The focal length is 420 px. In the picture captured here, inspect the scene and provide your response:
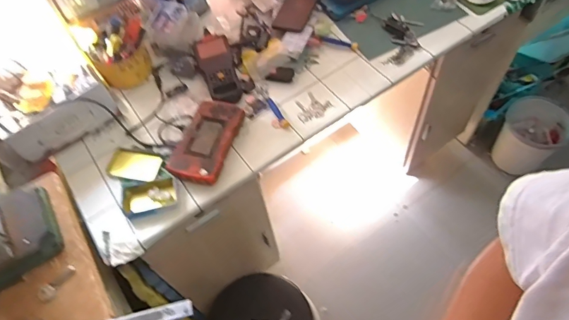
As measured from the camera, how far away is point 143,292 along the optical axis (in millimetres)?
857

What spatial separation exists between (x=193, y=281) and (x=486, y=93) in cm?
107.0

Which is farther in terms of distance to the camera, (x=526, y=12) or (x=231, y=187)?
(x=526, y=12)

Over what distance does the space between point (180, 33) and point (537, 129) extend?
123.4cm

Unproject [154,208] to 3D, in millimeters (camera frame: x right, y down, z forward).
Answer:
(-239, 90, 770)

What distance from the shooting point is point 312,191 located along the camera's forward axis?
1424mm

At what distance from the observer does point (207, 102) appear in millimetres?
843

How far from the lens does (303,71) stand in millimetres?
905

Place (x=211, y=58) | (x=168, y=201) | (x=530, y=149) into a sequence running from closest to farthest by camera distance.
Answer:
(x=168, y=201), (x=211, y=58), (x=530, y=149)

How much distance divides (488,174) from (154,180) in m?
1.25

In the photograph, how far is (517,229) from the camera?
0.31 m

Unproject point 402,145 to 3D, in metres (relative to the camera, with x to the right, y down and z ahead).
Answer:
(0.421, -0.053, 1.496)

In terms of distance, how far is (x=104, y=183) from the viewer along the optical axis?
2.639 feet

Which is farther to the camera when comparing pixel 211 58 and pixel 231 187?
pixel 211 58

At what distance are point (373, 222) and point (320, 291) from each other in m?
0.30

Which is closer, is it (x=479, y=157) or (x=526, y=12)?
(x=526, y=12)

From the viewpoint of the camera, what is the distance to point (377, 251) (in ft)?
4.83

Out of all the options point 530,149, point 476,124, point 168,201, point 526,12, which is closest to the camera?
point 168,201

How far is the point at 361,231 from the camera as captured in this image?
1.46m

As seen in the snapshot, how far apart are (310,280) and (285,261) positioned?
0.364ft

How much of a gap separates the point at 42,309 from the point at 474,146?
1.49 m

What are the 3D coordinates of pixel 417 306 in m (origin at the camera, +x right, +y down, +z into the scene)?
(0.467, 0.513, 1.458)

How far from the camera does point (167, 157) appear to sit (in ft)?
2.71
